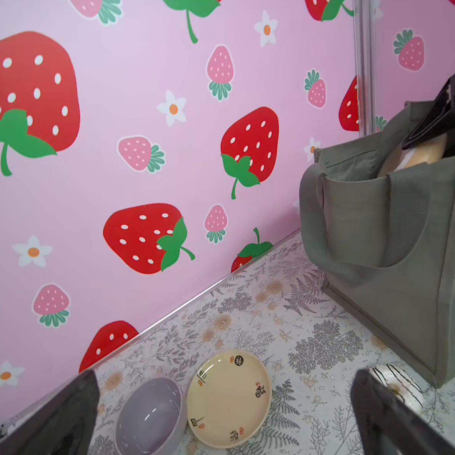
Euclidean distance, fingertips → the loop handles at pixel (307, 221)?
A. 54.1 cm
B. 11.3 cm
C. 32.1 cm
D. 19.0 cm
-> C
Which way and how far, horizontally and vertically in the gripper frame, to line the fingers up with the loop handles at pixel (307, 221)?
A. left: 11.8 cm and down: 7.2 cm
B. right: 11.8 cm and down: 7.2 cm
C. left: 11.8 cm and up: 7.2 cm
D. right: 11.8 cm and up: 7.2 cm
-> B
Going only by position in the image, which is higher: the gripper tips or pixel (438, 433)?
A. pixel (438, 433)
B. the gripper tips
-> B
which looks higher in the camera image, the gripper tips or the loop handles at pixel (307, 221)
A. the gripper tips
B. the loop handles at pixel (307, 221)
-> B
